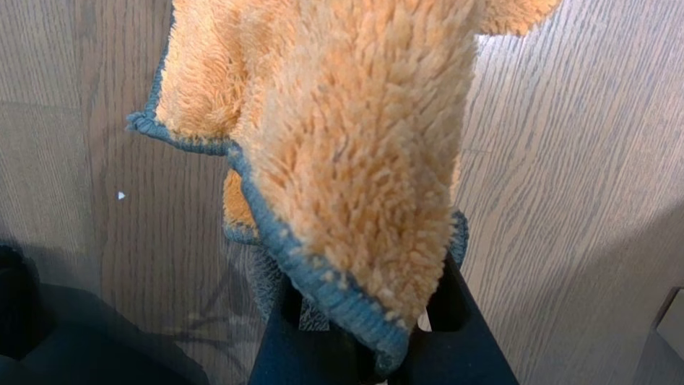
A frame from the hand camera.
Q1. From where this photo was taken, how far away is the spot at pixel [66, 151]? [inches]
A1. Looks like 16.8 inches.

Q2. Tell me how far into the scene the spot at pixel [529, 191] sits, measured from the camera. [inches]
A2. 18.3 inches.

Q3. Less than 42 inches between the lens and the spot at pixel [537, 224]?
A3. Yes

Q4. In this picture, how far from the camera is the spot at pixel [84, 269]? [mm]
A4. About 478 millimetres from the camera.

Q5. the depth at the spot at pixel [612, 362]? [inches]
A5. It's roughly 21.9 inches from the lens.

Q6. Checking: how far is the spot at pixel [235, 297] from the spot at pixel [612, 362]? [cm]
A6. Close to 45.2 centimetres.

